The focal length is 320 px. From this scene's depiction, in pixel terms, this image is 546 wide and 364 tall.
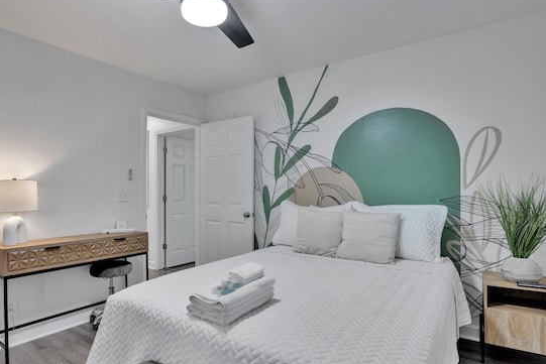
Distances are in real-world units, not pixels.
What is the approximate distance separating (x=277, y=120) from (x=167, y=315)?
2628 mm

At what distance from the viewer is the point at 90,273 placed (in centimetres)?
271

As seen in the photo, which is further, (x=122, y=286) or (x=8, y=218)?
(x=122, y=286)

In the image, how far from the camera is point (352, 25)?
255 cm

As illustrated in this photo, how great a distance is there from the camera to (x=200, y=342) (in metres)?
1.24

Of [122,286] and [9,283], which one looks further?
[122,286]

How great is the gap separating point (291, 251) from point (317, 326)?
1480mm

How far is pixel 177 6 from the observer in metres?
2.22

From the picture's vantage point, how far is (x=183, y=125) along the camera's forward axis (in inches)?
167

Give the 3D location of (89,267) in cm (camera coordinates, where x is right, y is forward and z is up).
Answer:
(-177, 295, -83)

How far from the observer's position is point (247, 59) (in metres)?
3.14

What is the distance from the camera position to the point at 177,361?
1293 millimetres

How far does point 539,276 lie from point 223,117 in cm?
339

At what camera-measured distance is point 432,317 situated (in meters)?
1.39

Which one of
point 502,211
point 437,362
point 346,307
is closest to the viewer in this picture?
point 437,362

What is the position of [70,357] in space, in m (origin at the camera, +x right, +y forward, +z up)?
(-1.49, 2.22, -1.29)

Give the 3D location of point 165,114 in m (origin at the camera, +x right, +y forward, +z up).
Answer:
(-1.26, 3.67, 0.78)

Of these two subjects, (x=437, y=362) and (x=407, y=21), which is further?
(x=407, y=21)

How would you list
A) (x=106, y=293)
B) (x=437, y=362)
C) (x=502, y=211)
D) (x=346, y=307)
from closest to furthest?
1. (x=437, y=362)
2. (x=346, y=307)
3. (x=502, y=211)
4. (x=106, y=293)

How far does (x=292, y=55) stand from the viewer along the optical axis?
10.1ft

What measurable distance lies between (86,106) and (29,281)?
1634mm

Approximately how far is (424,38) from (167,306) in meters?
2.84

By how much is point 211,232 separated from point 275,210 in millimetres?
896
